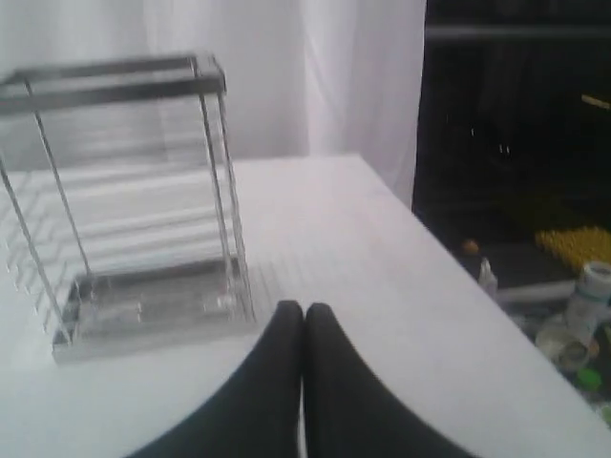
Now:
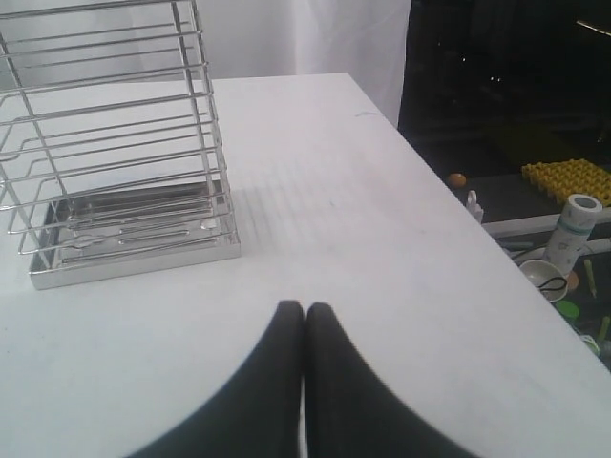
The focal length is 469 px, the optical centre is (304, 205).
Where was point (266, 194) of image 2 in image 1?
[280, 269]
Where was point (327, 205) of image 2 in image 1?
[339, 279]
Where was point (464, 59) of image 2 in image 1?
[472, 132]
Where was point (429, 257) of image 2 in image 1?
[440, 331]
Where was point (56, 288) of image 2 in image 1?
[77, 366]
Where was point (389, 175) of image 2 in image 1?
[399, 249]
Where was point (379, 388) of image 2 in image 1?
on the gripper
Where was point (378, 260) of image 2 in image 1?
[390, 335]
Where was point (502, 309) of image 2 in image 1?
[516, 385]
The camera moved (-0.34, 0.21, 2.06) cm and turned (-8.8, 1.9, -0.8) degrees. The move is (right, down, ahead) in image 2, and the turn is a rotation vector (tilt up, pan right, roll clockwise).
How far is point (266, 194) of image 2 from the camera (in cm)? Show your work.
In image 1: (280, 269)
Lens distortion: small
Without the rotation = (280, 269) rotated by (8.8, -1.9, 0.8) degrees = (264, 196)
Disparity in x = 264 − 266 = -2 px, too small to triangulate
Depth ≈ 48.2 cm
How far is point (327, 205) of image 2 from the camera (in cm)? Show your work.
In image 1: (339, 279)
Lens distortion: small
Without the rotation = (339, 279) rotated by (8.8, -1.9, 0.8) degrees = (323, 207)
Disparity in x = 323 − 327 = -4 px, too small to triangulate
Depth ≈ 46.5 cm
